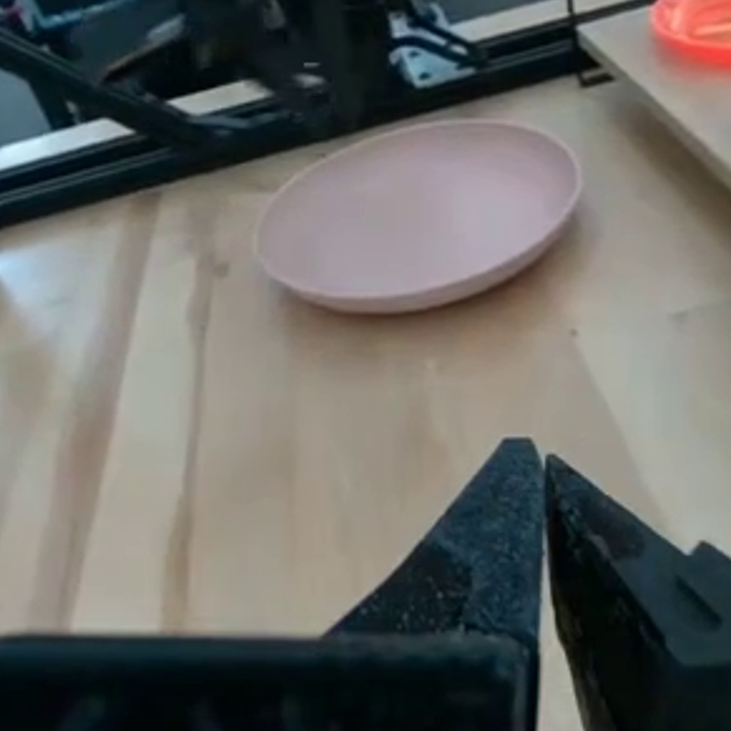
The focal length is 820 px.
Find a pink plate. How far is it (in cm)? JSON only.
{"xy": [420, 214], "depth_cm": 50.6}
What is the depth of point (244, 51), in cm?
37.7
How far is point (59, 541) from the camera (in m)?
0.35
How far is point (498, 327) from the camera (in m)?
0.41
